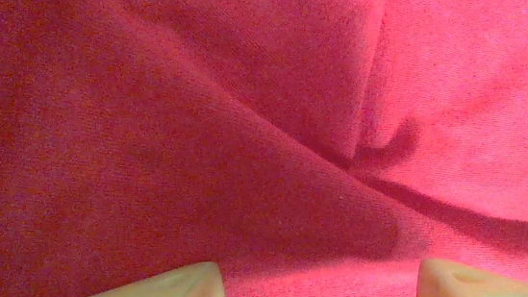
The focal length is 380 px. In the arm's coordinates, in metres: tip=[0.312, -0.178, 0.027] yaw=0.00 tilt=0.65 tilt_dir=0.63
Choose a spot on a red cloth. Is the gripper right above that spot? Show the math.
Red cloth: pixel (311, 100)
Going straight down, the gripper lands at: (303, 266)
Offset right in the picture ~ 0.005 m
Offset up in the picture ~ 0.044 m
Picture right, in the arm's axes = (cos(yaw), sin(yaw)) = (cos(0.00), sin(0.00)) = (1.000, 0.000)
Picture up, in the arm's axes = (-sin(yaw), cos(yaw)) = (0.000, 1.000)
Move = offset right * picture right + offset up * picture up = 0.005 * (1.000, 0.000) + 0.044 * (0.000, 1.000) = (0.005, 0.044) m
Target = tip + move = (0.312, -0.178) + (0.005, 0.044) = (0.317, -0.134) m
Distance to move = sqrt(0.005**2 + 0.044**2) = 0.044 m
Lined up (within 0.02 m)? 0.044 >= 0.02, so no
